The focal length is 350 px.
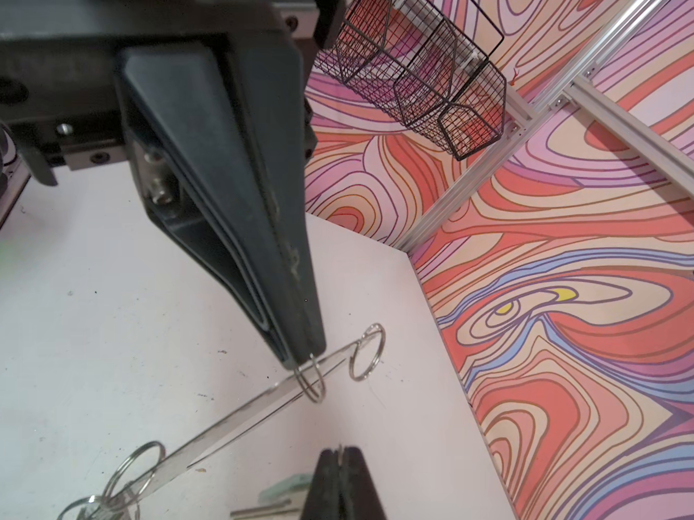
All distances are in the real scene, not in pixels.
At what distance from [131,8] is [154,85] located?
1.8 cm

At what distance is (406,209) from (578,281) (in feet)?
1.253

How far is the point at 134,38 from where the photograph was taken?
0.077 meters

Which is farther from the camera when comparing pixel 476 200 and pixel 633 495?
pixel 476 200

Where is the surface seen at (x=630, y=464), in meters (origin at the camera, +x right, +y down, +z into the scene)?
(0.395, 0.268, 0.496)

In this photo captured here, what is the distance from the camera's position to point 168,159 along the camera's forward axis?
0.083m

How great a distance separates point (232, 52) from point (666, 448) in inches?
25.98

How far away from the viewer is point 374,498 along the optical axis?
0.238ft

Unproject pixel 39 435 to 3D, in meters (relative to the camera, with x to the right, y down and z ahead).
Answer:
(-0.248, 0.133, 0.269)

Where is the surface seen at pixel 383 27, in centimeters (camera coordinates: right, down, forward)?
(5.5, -33.2, 54.4)

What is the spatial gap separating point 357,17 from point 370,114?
0.168 metres

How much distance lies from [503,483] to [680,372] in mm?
307

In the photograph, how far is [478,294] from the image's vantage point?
29.48 inches

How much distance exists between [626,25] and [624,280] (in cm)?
42.5

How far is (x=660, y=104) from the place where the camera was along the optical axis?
58.5cm

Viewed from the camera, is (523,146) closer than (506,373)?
No

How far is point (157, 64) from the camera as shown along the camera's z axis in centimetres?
7.7

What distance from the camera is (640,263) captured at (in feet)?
1.816

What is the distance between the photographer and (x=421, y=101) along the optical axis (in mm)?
625

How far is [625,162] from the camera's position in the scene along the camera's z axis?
603 mm

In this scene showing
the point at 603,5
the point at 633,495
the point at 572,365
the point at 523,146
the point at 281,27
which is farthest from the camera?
the point at 523,146

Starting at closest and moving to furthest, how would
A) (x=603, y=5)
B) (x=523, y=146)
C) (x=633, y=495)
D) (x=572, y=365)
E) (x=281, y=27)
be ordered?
1. (x=281, y=27)
2. (x=633, y=495)
3. (x=572, y=365)
4. (x=603, y=5)
5. (x=523, y=146)

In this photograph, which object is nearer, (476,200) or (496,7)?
(496,7)
